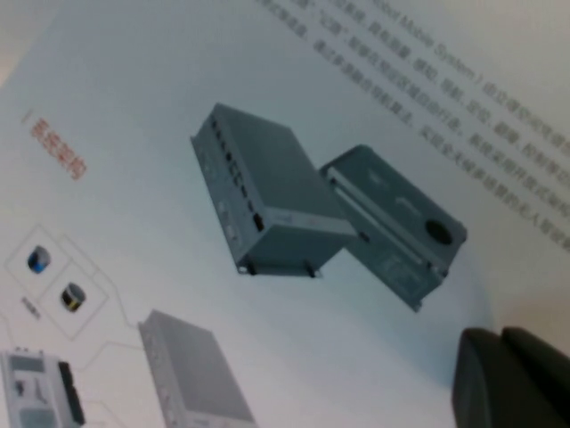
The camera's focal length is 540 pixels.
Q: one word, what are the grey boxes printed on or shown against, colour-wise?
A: White
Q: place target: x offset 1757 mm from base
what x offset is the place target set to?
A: 1757 mm
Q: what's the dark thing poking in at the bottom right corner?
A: probably a gripper finger
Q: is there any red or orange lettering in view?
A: Yes, there's some on the left side.
Q: camera to the page @ [179, 268] distance pls
A: about 14.6 cm
